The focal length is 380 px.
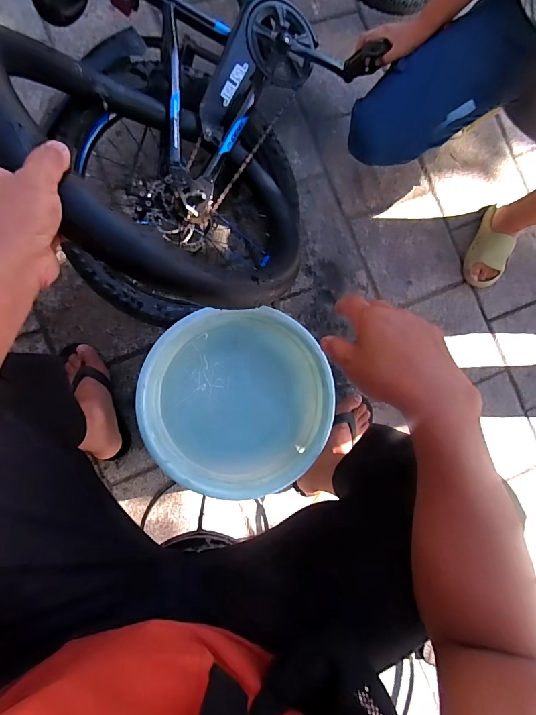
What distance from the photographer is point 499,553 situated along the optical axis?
0.984 feet

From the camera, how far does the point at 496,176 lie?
3.248 ft

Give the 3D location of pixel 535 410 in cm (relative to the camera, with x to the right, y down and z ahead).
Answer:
(68.5, 13.5, 96.2)

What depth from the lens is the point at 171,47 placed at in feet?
2.249

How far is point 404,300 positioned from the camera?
938 mm

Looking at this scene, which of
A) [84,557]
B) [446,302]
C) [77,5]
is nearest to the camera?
[84,557]

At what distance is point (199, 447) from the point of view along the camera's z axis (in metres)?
0.890

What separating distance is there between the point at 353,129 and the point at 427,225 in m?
0.318

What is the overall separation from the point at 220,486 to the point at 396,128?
78.2 cm

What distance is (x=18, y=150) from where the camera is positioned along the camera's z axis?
0.340m

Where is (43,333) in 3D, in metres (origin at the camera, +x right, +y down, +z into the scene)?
(-0.497, -0.053, 0.830)

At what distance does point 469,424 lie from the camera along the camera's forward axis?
12.19 inches

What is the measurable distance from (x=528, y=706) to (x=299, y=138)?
1.033m

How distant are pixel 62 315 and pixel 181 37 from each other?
2.219 ft

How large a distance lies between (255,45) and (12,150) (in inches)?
24.24

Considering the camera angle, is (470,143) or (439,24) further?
(470,143)

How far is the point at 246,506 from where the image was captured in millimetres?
868

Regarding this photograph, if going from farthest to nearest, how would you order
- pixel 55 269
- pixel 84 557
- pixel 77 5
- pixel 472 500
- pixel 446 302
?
pixel 446 302 > pixel 77 5 > pixel 84 557 > pixel 55 269 > pixel 472 500

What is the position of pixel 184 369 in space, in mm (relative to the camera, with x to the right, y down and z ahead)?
(-199, 30, 896)

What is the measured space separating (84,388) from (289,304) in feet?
1.605

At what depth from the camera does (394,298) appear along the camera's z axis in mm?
935

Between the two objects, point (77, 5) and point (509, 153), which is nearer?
point (77, 5)

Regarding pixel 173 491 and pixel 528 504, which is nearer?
pixel 173 491
